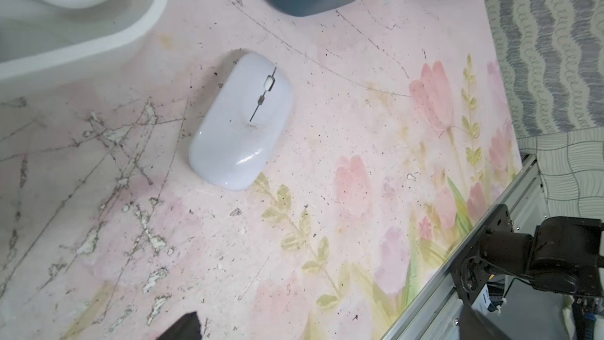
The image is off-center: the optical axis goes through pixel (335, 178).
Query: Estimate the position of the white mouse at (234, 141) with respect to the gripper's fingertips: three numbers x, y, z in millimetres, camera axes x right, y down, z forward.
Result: (-74, -75, 111)
